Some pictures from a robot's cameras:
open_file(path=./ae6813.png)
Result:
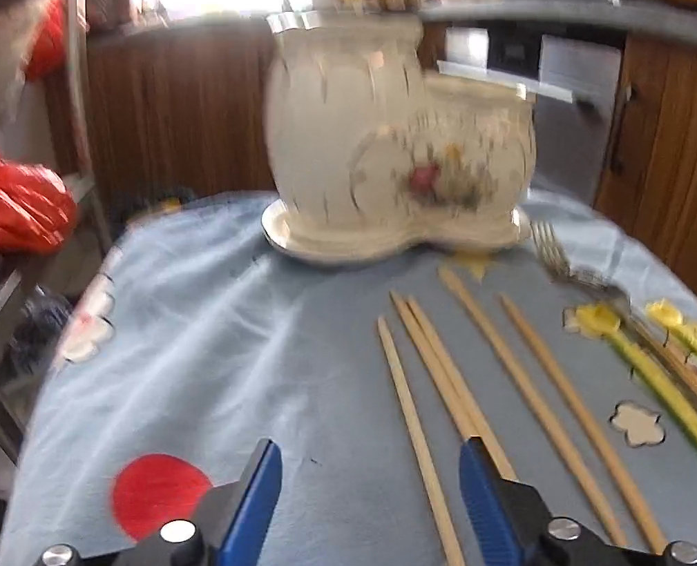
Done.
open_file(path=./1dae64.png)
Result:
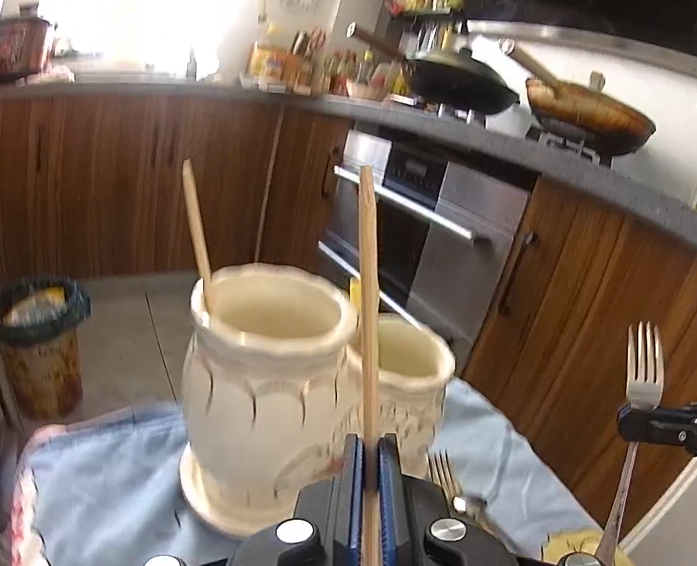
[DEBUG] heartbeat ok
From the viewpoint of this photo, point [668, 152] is 0.864 m away.
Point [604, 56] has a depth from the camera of 0.980 m.
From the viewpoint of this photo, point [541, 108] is 0.819 m away.
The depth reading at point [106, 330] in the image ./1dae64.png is 1.234 m.
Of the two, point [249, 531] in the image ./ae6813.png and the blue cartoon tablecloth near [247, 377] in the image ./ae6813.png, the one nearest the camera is point [249, 531] in the image ./ae6813.png.
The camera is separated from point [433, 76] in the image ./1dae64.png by 1.043 m.
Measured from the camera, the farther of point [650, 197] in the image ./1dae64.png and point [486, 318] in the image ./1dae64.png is point [486, 318] in the image ./1dae64.png.
